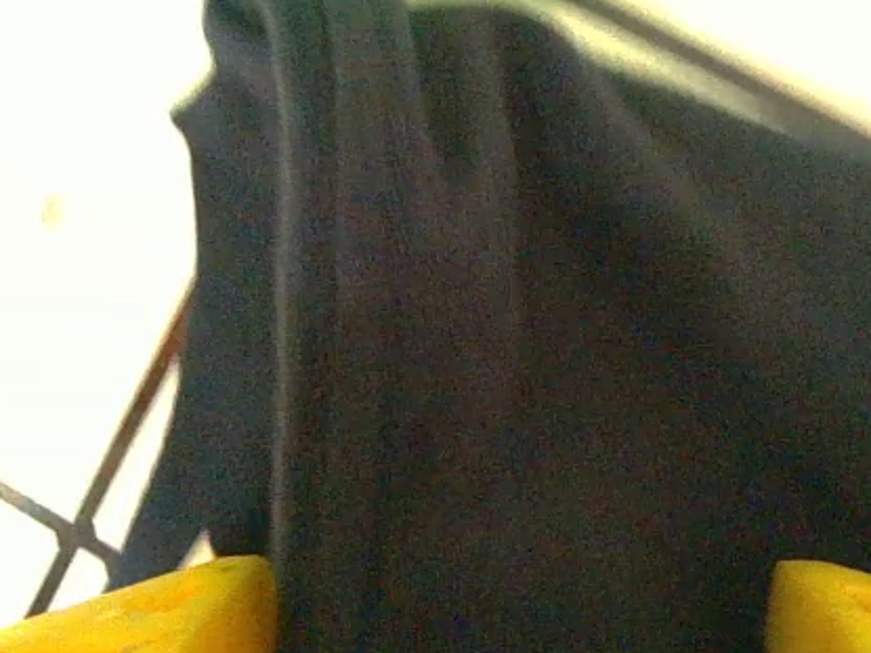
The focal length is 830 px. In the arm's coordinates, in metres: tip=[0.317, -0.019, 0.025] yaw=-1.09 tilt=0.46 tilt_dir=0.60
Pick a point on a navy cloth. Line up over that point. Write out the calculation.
Navy cloth: pixel (580, 345)
Where the gripper would land: (525, 564)
Error right in the picture ≈ 0.007 m
Error up in the picture ≈ 0.028 m
Picture right, in the arm's axes = (cos(yaw), sin(yaw)) = (cos(-1.09), sin(-1.09)) = (0.462, -0.887)
Picture up, in the arm's axes = (-sin(yaw), cos(yaw)) = (0.887, 0.462)
Move = error right × picture right + error up × picture up = 0.007 × (0.462, -0.887) + 0.028 × (0.887, 0.462) = (0.028, 0.007) m
Target = tip + move = (0.317, -0.019) + (0.028, 0.007) = (0.345, -0.012) m
Length of the move = √(0.028² + 0.007²) = 0.029 m
Lined up before moving (within 0.02 m)? 0.029 ≥ 0.02, so no
